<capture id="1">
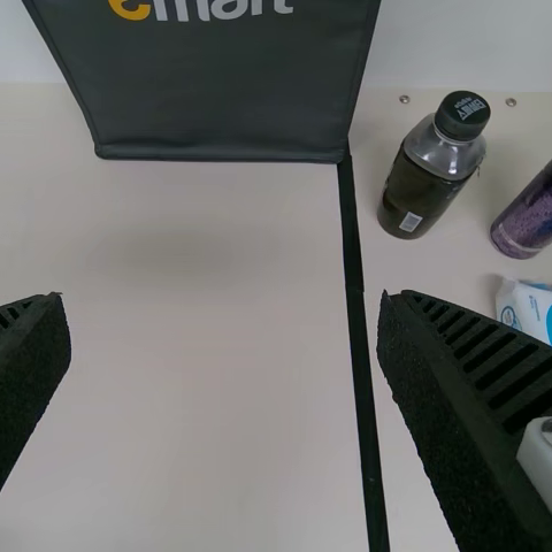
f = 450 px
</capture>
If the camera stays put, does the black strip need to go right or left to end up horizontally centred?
left
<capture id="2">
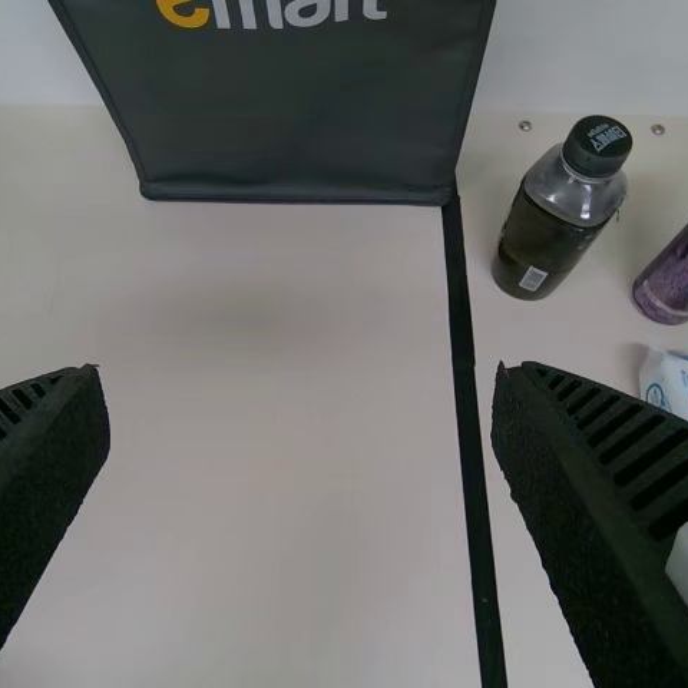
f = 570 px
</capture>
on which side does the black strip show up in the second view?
right
